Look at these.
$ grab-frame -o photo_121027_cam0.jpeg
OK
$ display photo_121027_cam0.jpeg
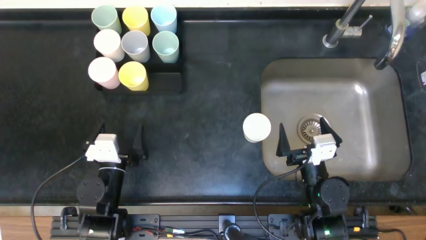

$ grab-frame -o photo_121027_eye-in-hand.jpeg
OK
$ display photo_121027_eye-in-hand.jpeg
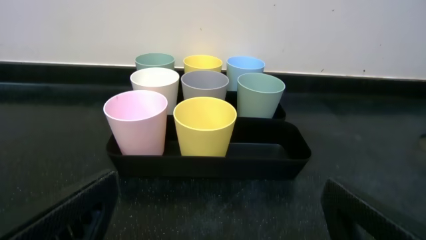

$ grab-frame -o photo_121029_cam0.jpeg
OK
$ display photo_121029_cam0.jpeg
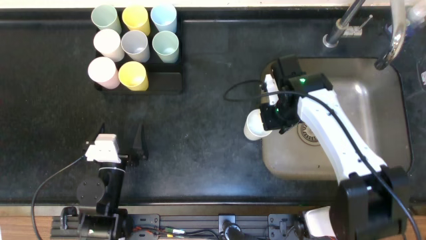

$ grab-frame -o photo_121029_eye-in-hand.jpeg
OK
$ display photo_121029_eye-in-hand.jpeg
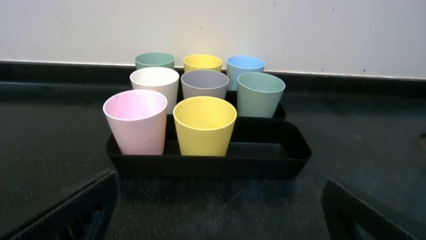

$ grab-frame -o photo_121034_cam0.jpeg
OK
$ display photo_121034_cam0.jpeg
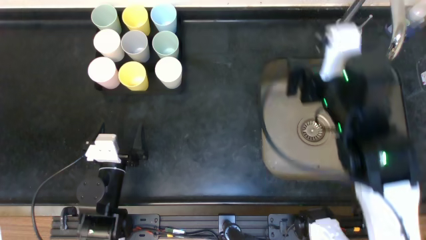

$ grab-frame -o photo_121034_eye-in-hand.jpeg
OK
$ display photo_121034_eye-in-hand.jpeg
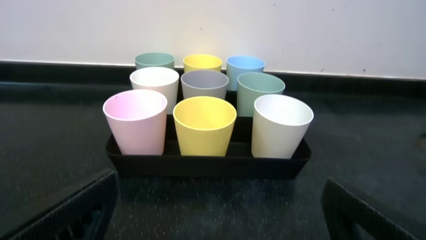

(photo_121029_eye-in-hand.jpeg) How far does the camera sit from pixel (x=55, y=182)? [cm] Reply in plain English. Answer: From where the picture was taken, pixel (x=55, y=182) is about 26.8cm away.
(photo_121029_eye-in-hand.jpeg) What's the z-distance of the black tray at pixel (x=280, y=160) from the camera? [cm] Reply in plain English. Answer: Relative to the camera, the black tray at pixel (x=280, y=160) sits at a depth of 25.7cm.
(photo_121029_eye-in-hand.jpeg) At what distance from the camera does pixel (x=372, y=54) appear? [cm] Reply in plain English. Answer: The distance between the lens and pixel (x=372, y=54) is 47.2cm.
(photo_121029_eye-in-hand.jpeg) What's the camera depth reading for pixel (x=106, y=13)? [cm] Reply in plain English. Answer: Pixel (x=106, y=13) has a depth from the camera of 41.7cm.
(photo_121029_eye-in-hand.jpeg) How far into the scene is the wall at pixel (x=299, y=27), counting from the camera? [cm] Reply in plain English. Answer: The estimated depth of the wall at pixel (x=299, y=27) from the camera is 43.4cm.
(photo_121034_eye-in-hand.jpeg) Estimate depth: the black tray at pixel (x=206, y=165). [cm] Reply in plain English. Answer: The photo places the black tray at pixel (x=206, y=165) at a depth of 26.3cm.
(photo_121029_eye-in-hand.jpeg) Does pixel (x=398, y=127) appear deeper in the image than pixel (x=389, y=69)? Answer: No.
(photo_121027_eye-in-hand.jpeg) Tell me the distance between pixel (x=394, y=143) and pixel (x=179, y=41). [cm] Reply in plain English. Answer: Taking depth into account, pixel (x=394, y=143) and pixel (x=179, y=41) are 43.8cm apart.
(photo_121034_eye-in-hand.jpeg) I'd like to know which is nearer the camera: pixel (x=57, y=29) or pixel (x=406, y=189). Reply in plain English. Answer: When pixel (x=57, y=29) and pixel (x=406, y=189) are compared by distance to the camera, the closer is pixel (x=406, y=189).
